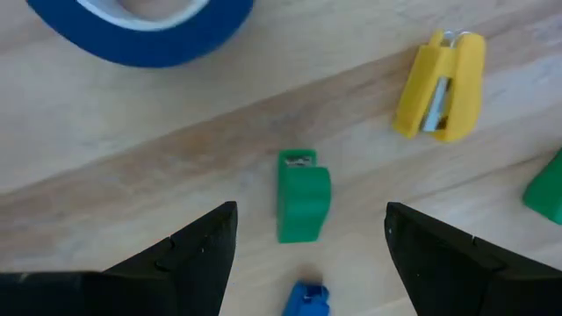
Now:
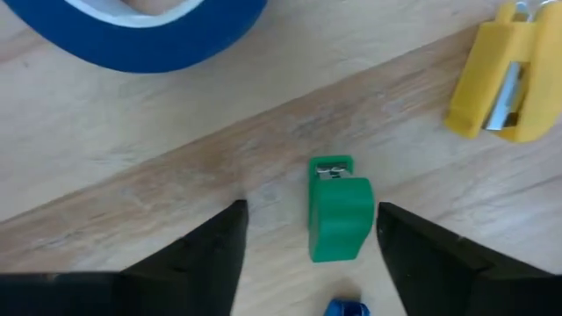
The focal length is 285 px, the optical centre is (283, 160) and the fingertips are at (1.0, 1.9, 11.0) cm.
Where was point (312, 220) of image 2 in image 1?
[279, 204]
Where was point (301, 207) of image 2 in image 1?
[271, 193]
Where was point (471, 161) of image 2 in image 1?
[414, 158]
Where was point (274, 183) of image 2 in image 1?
[247, 171]
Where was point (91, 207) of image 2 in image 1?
[76, 189]
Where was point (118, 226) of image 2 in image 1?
[101, 208]
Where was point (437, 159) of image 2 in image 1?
[386, 155]
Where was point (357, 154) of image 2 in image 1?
[320, 148]
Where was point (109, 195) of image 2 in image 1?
[93, 178]
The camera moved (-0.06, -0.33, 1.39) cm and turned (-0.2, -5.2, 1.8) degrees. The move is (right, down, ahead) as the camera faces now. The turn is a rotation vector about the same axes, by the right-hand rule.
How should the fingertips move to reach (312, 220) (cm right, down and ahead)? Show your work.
In image 1: (279, 204)
Lens distortion: small
Corrected for the turn = (279, 204) rotated by (0.2, 5.2, -1.8) degrees = (306, 203)
Parallax in y = 203 - 220 = -17 px
Pixels from centre = 203 - 160 = 43 px
Depth = (focal length * move down - pixels from centre * move ahead) / parallax = (285 * (-0.33) - 43 * 1.39) / (-17) = (-94.05 - 59.77) / (-17) = -153.82 / (-17) = 9.0 cm
Right of the camera = (x - centre x) * depth / focal length = (312 - 283) * 9.0 / 285 = 0.9 cm
Down from the camera = (y - centre y) * depth / focal length = (220 - 160) * 9.0 / 285 = 1.9 cm
Offset = (right, down, depth) - fingertips = (0.9, 1.9, 9.0) - (1.0, 1.9, 11.0) = (-0.1, 0.0, -2.0) cm
Would the fingertips close on that exact spot? yes
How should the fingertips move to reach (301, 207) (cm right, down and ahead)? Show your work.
In image 1: (271, 193)
Lens distortion: small
Corrected for the turn = (271, 193) rotated by (0.2, 5.2, -1.8) degrees = (298, 192)
Parallax in y = 192 - 207 = -15 px
Pixels from centre = 192 - 160 = 32 px
Depth = (focal length * move down - pixels from centre * move ahead) / parallax = (285 * (-0.33) - 32 * 1.39) / (-15) = (-94.05 - 44.48) / (-15) = -138.53 / (-15) = 9.2 cm
Right of the camera = (x - centre x) * depth / focal length = (301 - 283) * 9.2 / 285 = 0.6 cm
Down from the camera = (y - centre y) * depth / focal length = (207 - 160) * 9.2 / 285 = 1.5 cm
Offset = (right, down, depth) - fingertips = (0.6, 1.5, 9.2) - (1.0, 1.9, 11.0) = (-0.4, -0.4, -1.8) cm
Would the fingertips close on that exact spot? yes
